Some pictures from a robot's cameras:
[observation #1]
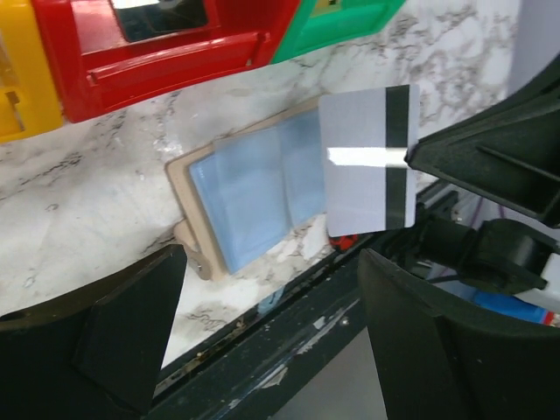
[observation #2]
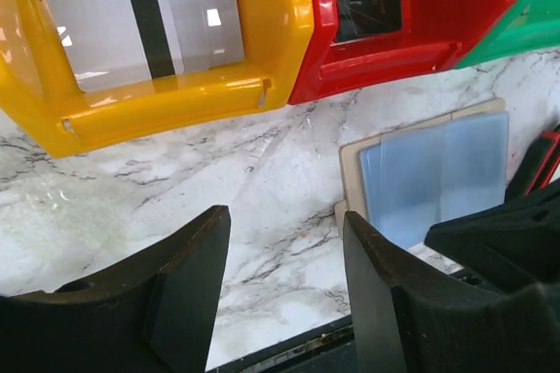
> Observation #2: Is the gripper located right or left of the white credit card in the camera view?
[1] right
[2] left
1
